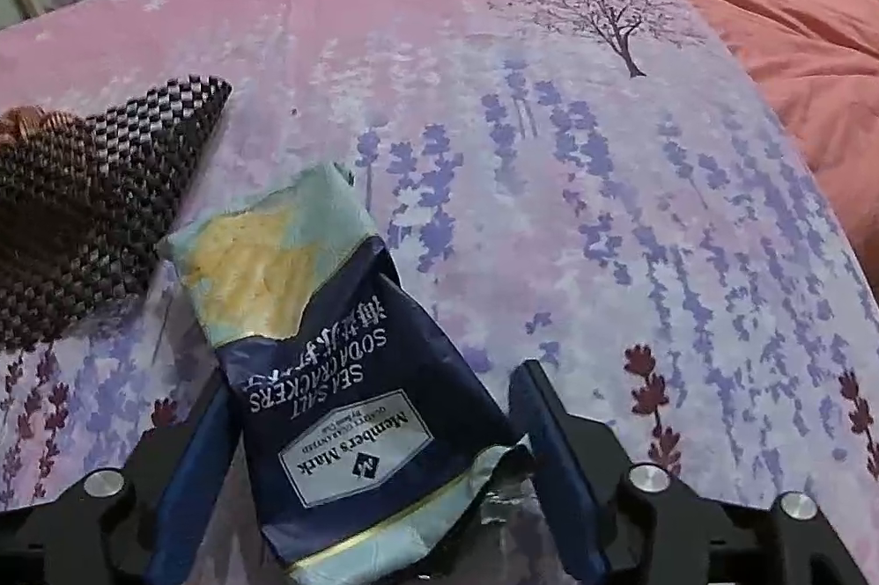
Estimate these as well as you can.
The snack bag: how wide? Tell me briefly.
Width-wise, the snack bag comes in at 4.6 cm.
